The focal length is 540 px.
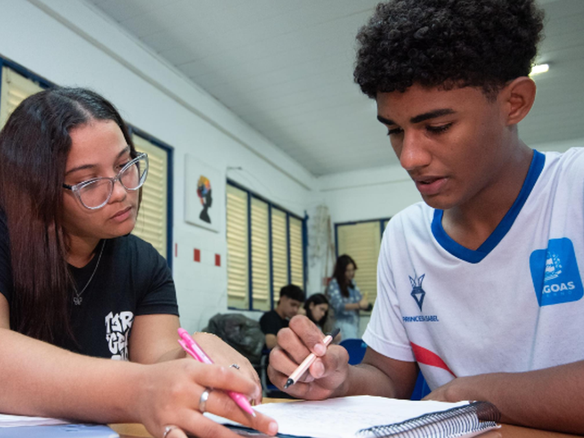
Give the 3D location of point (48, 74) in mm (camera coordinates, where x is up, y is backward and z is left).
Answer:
(966, -3598, 1623)

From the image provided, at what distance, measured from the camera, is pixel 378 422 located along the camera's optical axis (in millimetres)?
650

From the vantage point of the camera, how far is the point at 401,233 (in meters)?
1.32

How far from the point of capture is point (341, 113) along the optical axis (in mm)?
6252

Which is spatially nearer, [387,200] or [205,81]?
[205,81]

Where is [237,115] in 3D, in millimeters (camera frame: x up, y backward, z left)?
(1190, -6224, 625)

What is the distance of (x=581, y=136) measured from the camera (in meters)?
7.18

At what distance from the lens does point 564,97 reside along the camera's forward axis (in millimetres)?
5976

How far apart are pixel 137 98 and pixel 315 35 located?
1598 millimetres

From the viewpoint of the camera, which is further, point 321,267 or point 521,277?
point 321,267

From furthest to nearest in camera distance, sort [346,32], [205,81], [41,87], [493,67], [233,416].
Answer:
[205,81]
[346,32]
[41,87]
[493,67]
[233,416]

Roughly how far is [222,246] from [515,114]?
473 centimetres

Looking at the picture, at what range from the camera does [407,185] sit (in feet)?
26.3

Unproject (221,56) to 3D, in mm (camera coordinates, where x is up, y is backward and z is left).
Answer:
(1484, -4916, 642)

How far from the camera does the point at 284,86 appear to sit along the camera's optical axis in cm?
555

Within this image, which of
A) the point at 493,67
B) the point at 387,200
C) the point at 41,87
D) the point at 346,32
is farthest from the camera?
the point at 387,200

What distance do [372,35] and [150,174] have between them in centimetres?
379

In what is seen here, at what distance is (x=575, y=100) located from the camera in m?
6.05

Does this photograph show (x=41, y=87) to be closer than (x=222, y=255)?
Yes

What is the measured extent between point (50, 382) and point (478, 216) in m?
0.88

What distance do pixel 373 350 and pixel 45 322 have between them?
715 millimetres

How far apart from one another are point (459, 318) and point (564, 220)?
28cm

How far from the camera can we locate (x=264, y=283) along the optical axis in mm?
6651
